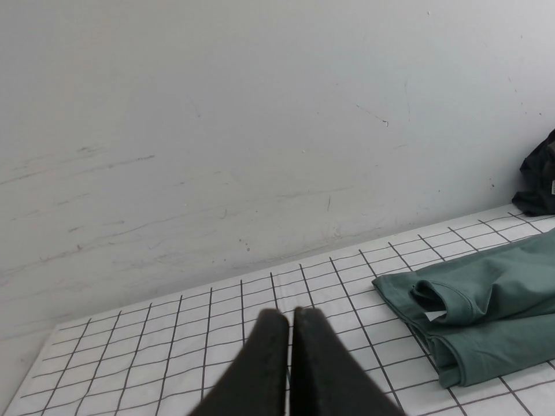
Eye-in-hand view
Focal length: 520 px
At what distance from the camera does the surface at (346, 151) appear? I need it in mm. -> 793 mm
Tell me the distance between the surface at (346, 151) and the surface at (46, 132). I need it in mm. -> 428 mm
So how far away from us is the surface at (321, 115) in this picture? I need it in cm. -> 76.9 cm
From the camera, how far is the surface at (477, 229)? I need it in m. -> 0.791 m
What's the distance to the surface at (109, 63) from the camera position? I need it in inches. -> 27.7 in
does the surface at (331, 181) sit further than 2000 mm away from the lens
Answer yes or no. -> no
